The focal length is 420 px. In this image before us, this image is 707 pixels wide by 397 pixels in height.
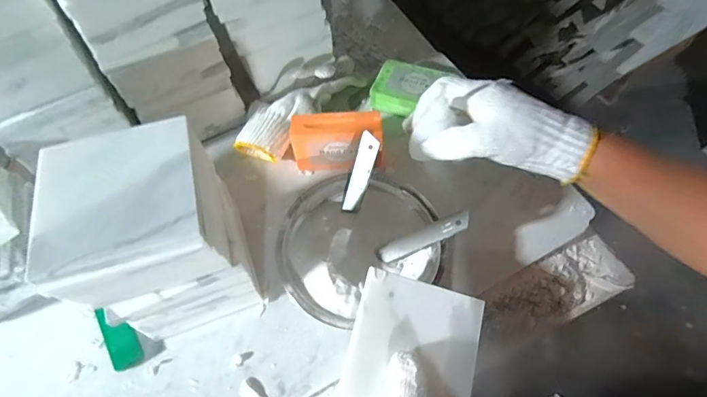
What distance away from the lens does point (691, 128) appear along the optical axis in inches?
61.51

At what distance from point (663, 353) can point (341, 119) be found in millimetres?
1136

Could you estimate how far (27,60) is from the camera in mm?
323

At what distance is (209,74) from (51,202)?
0.206 metres

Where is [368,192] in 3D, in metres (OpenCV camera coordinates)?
(0.015, -0.006, 0.415)

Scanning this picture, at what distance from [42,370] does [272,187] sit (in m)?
0.261

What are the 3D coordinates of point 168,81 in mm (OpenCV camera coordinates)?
(-177, -112, 399)

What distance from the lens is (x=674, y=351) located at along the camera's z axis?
1.059m

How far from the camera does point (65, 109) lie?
1.194ft

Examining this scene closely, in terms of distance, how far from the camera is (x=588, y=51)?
130.2 centimetres

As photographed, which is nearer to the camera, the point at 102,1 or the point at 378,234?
the point at 102,1

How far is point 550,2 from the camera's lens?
4.601 ft

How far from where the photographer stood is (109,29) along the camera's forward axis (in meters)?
0.329

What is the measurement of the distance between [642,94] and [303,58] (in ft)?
5.154

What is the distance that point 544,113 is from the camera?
0.338 meters

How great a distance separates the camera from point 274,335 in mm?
377

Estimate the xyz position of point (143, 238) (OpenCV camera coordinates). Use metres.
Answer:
(-0.126, 0.024, 0.250)

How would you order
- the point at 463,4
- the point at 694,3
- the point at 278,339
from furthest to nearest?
the point at 463,4
the point at 694,3
the point at 278,339

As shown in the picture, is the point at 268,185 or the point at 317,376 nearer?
the point at 317,376

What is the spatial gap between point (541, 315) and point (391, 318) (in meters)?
0.156

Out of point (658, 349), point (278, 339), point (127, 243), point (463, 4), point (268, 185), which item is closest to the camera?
point (127, 243)

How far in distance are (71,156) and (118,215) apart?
0.064 meters

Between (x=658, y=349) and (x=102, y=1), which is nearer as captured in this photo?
(x=102, y=1)
